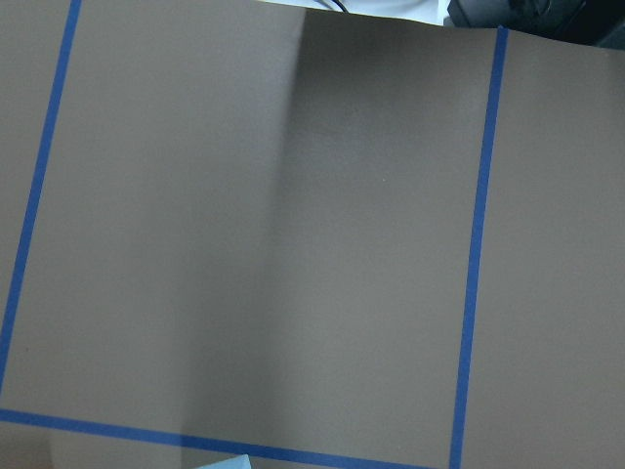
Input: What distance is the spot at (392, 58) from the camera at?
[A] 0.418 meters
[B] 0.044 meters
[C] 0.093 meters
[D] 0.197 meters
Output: A
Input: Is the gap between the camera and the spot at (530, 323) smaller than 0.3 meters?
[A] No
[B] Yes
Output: A
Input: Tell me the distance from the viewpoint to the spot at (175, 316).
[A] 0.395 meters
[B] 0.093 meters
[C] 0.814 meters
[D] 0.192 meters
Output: A
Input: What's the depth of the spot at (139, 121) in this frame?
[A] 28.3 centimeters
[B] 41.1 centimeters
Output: B
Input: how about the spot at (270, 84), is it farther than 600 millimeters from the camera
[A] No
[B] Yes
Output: A
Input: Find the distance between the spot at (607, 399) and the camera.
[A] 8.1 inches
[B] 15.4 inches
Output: B
